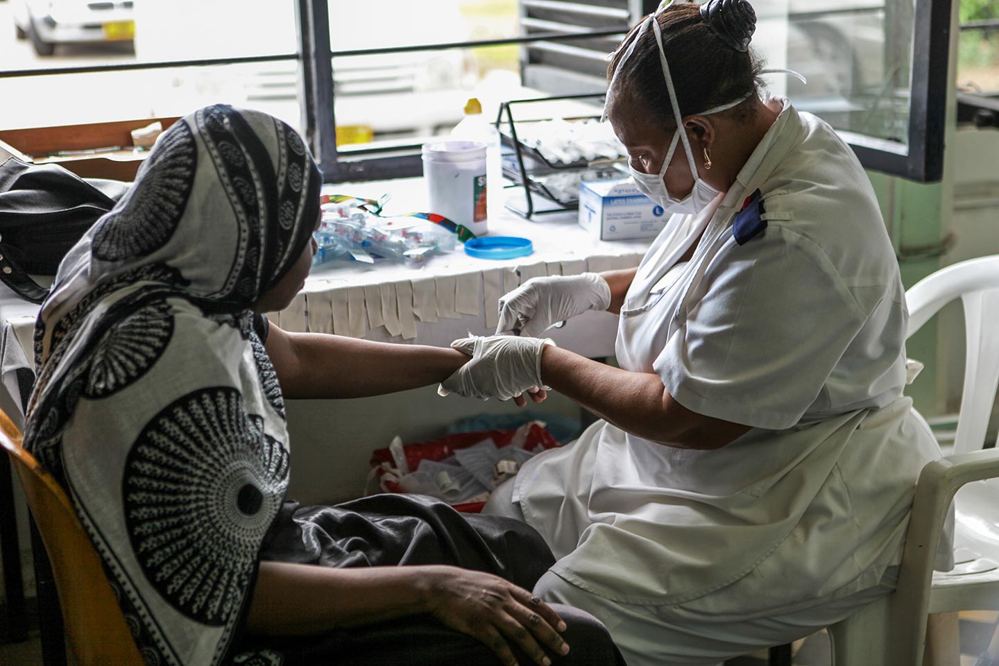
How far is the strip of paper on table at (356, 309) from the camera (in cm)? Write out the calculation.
Edge pixels: (358, 286), (357, 337)
True size ≈ 9.8 cm
Size in pixels = √((358 - 357)² + (337 - 286)²) = 51 px
Focal length ≈ 910 px
Distance = focal length · true size / size in pixels = 910 · 9.8 / 51 = 174.9 cm
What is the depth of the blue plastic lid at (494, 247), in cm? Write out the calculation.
Edge pixels: (464, 247), (533, 247)
True size ≈ 14.5 cm
Size in pixels = 533 - 464 = 69 px
Distance = focal length · true size / size in pixels = 910 · 14.5 / 69 = 191.2 cm
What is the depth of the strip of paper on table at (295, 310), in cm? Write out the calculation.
Edge pixels: (302, 292), (302, 332)
True size ≈ 7.5 cm
Size in pixels = 332 - 292 = 40 px
Distance = focal length · true size / size in pixels = 910 · 7.5 / 40 = 170.6 cm
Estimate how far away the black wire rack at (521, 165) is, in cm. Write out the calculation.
Edge pixels: (547, 95), (547, 214)
True size ≈ 28.1 cm
Size in pixels = 214 - 95 = 119 px
Distance = focal length · true size / size in pixels = 910 · 28.1 / 119 = 214.9 cm
